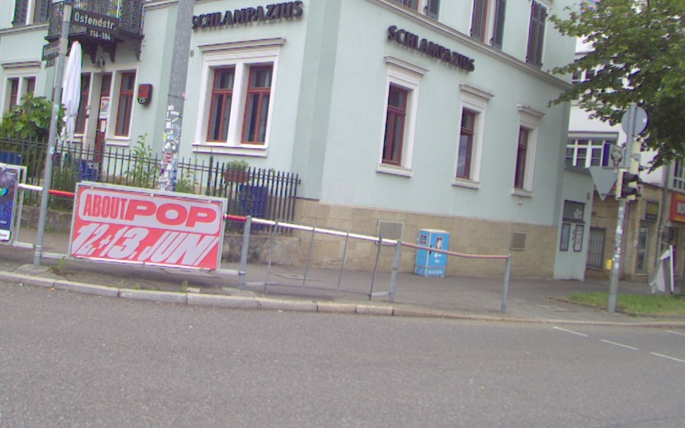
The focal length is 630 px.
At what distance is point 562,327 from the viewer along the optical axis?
10991mm

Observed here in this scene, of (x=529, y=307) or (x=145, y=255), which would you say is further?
(x=529, y=307)

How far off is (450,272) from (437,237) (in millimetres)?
1621

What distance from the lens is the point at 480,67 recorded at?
16815 millimetres

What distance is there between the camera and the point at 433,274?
1530 centimetres

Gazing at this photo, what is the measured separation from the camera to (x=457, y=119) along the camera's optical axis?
16153mm

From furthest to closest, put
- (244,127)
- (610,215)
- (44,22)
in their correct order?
(610,215) → (44,22) → (244,127)

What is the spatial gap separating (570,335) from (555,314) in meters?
2.15

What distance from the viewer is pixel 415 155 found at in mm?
15002

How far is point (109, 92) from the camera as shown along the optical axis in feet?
55.7

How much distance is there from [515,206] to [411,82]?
19.9ft

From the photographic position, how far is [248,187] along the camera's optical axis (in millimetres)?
11726

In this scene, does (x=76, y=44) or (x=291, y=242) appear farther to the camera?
(x=76, y=44)

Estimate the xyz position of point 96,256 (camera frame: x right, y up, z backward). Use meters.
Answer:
(-3.08, -0.52, -7.59)

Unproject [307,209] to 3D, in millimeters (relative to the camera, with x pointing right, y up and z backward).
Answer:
(-706, 80, -12480)

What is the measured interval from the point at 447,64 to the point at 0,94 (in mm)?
15349

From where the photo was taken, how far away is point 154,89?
50.0ft

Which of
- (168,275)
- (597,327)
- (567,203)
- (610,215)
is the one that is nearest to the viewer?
(168,275)

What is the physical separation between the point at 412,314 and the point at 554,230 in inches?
509

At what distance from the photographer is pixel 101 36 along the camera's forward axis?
7.53 m

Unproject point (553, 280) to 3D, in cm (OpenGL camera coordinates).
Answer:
(652, -200, -2056)

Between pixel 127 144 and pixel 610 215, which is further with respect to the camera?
pixel 610 215

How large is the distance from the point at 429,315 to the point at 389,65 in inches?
251
